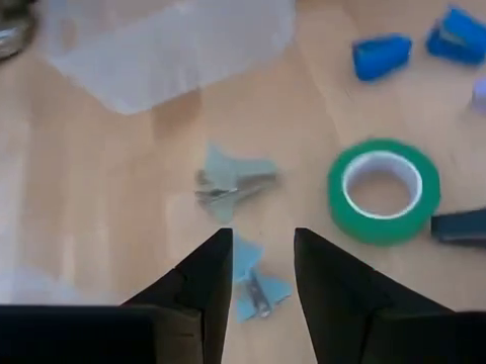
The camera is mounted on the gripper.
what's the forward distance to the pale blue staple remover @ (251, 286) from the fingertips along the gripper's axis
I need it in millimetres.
77 millimetres.
